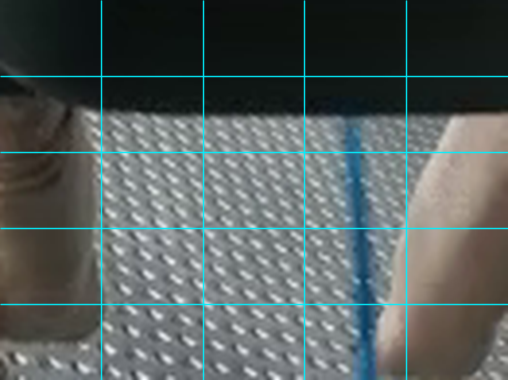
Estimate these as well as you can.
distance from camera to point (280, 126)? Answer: Approximately 76 cm.
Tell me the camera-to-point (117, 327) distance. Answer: Point (117, 327) sits about 54 cm away.
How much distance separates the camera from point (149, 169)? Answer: I'd estimate 65 cm.
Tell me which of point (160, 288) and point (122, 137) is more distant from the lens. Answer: That's point (122, 137).
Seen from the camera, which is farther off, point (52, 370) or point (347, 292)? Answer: Point (347, 292) is the farther one.
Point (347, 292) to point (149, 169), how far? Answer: Approximately 13 cm.
